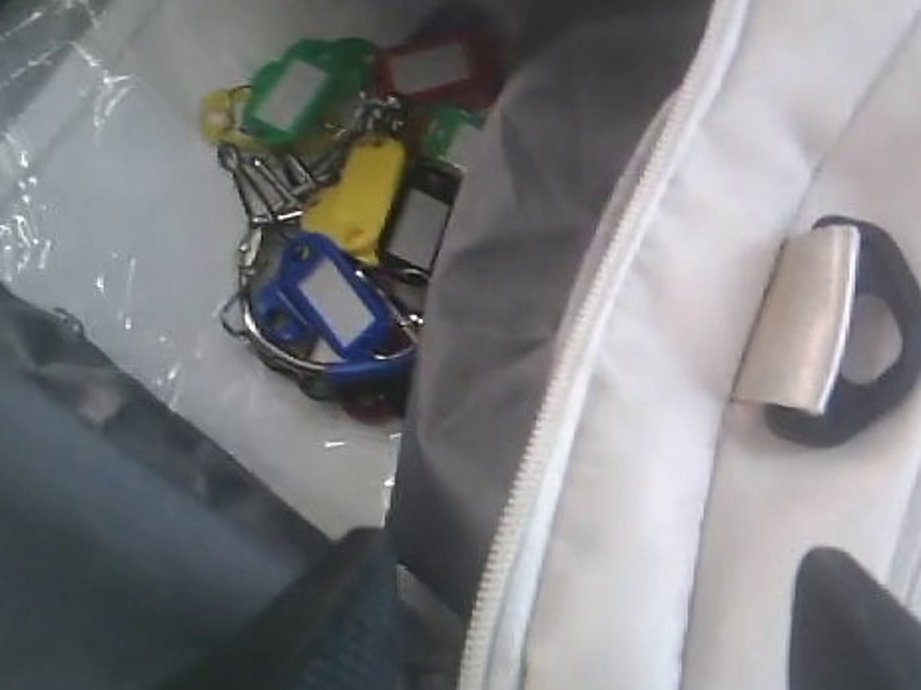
### How far across, left or right, is the bag @ (732, 304) from the jaws?
(1) left by 3.0 centimetres
(2) right by 3.0 centimetres
2

### For the bag @ (732, 304), give the up-or-down offset from the gripper's boresight in the wrist image.
up by 0.9 centimetres

### 6.6 centimetres forward along the gripper axis — would that still leave it short of the bag @ (732, 304)?
(1) No
(2) Yes
2

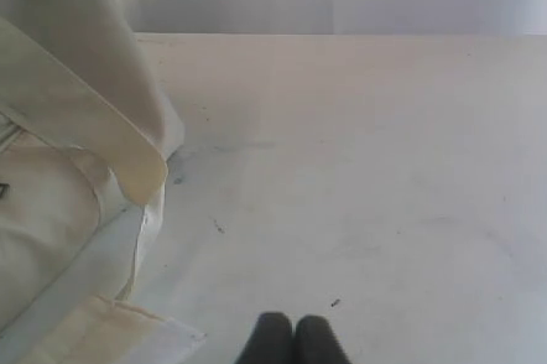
### How far across, left or right, is the bag @ (38, 125) from the jaws?
(1) right by 15.0 centimetres
(2) left by 15.0 centimetres
2

### 40 centimetres forward along the gripper axis — would that still leave it short of the bag @ (38, 125)?
(1) No
(2) Yes
1

